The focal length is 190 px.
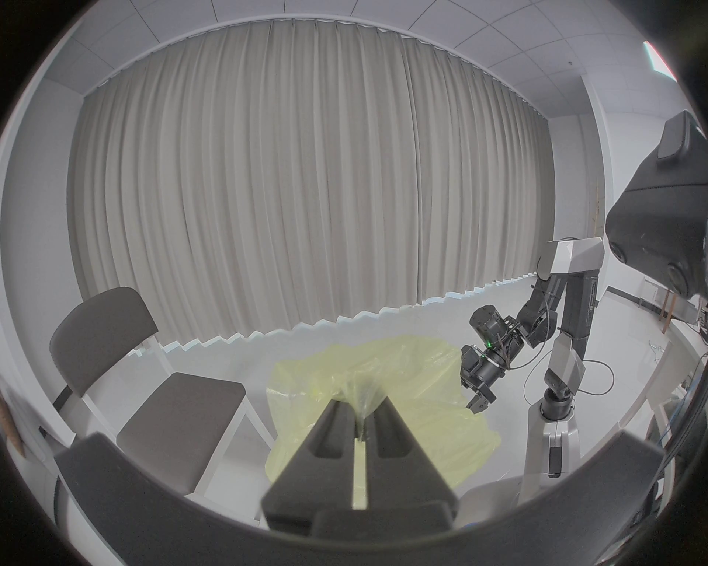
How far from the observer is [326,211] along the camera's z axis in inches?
54.38

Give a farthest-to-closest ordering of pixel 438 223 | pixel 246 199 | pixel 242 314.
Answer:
pixel 438 223
pixel 242 314
pixel 246 199

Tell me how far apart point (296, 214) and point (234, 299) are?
2.666 feet

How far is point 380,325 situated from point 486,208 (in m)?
1.711

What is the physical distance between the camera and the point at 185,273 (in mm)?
1204

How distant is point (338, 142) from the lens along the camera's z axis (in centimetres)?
122.2

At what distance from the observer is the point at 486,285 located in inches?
85.59

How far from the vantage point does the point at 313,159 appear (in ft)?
4.009

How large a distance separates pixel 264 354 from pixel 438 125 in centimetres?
243.2

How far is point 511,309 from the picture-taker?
1610 mm

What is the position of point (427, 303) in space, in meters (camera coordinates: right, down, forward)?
(0.746, 0.196, 1.888)

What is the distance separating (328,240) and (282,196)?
0.478 metres

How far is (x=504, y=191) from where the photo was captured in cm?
177.5

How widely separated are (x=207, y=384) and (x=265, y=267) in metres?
1.043

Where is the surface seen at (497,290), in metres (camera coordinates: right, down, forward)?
(1.779, 0.076, 2.044)

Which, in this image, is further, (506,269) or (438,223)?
(506,269)

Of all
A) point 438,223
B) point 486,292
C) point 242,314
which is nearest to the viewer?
point 242,314

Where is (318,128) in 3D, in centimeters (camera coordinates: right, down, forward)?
(-26.3, -114.9, 115.4)

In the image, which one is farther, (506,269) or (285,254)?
(506,269)

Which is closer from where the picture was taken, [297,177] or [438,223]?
[297,177]

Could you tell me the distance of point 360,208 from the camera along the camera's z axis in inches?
57.29

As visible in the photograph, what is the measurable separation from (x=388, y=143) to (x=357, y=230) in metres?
0.772

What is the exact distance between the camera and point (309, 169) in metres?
1.253
